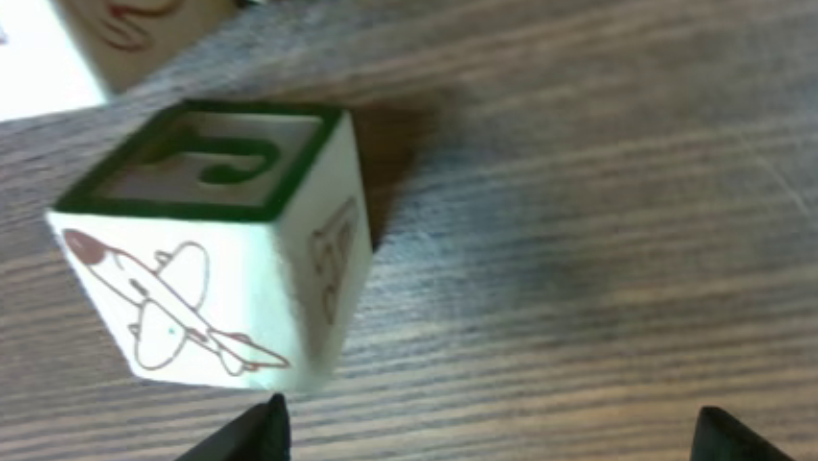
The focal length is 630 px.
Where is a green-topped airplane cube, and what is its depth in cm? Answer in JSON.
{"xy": [212, 225], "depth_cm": 7.0}
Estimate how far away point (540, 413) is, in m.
0.130
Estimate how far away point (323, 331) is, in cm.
8.4
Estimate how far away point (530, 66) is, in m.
0.086
